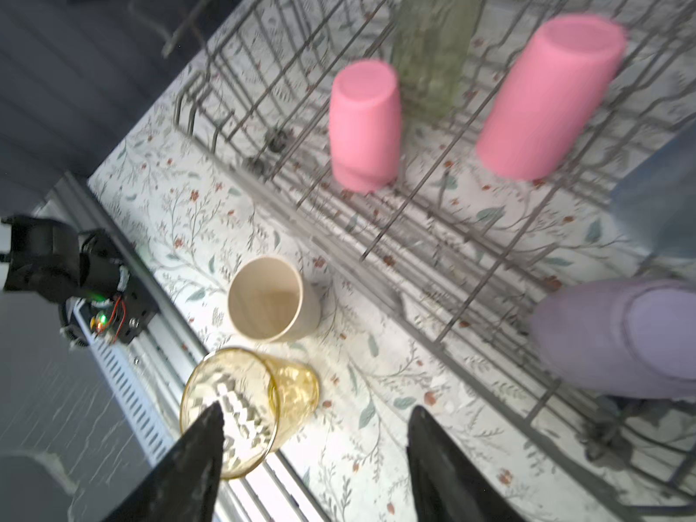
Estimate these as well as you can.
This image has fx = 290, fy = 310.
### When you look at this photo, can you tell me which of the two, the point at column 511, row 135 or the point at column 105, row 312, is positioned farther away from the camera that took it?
the point at column 105, row 312

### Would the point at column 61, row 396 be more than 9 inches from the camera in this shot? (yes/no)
yes

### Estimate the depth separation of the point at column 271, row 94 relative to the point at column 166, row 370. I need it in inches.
3.6 inches

